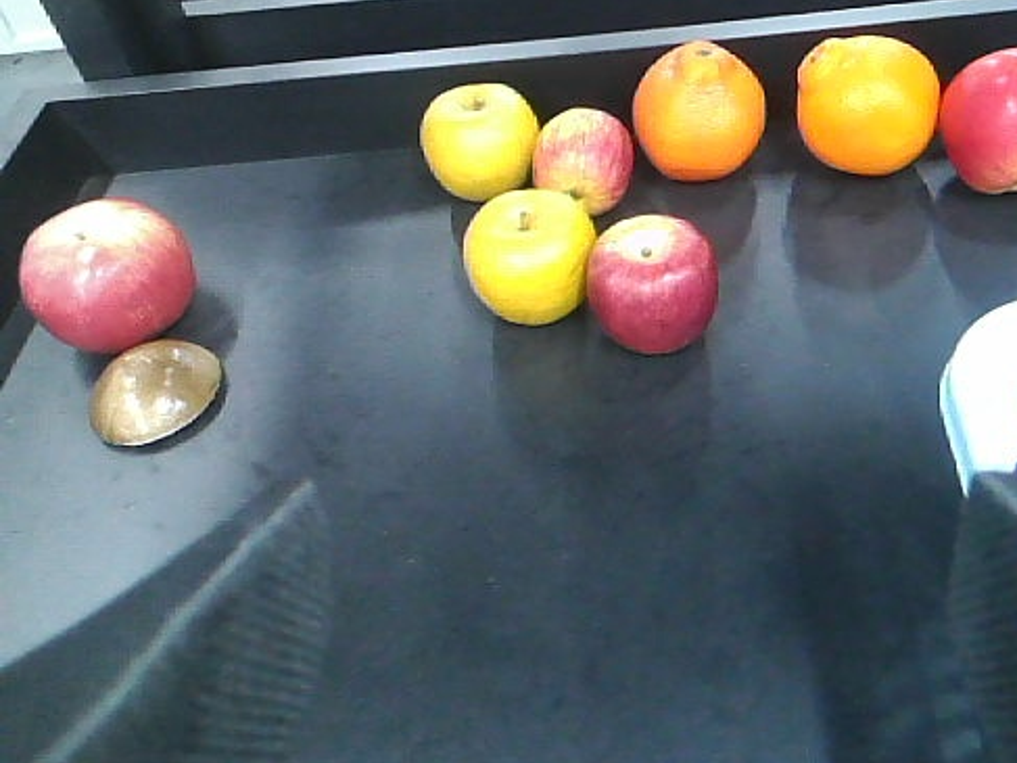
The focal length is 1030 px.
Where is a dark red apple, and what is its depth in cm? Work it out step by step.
Location: (109, 266)
Opposite edges: (74, 208), (141, 342)
Size in pixels = sqrt((141 - 74)^2 + (342 - 208)^2) = 150 px
Real size ≈ 8.8 cm
Distance from the camera = focal length * real size / size in pixels = 1030 * 8.8 / 150 = 60.4 cm
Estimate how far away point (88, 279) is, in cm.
59.4
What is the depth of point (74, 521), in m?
0.558
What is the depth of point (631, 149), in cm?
69.9
